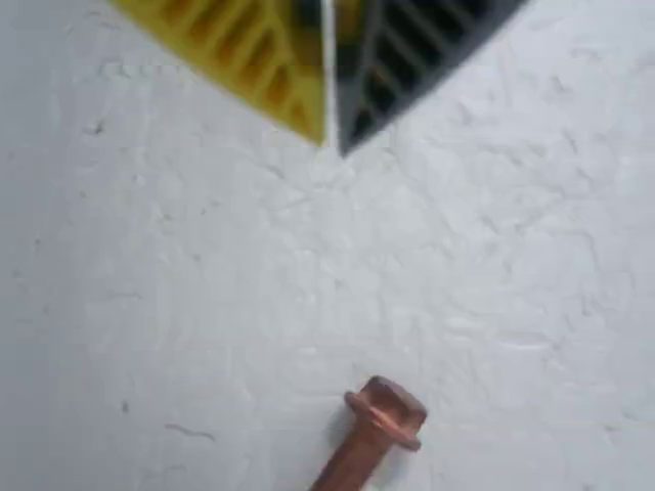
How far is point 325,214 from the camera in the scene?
231mm

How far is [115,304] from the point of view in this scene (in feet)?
0.802

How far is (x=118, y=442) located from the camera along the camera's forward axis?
0.805ft

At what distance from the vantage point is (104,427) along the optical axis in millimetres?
247

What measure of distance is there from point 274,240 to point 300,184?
0.031 metres

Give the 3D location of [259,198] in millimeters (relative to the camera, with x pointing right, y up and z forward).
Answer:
(-29, 20, 233)

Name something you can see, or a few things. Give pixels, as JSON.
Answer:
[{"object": "copper bolt", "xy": [373, 435]}]

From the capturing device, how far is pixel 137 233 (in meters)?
0.243

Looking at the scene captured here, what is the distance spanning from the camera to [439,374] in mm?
225

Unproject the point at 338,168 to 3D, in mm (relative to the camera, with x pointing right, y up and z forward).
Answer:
(11, 36, 231)

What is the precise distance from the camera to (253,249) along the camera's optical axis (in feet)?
0.765

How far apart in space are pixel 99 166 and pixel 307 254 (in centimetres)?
11.9

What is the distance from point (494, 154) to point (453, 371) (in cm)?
10.7

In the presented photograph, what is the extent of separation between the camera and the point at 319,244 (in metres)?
0.231
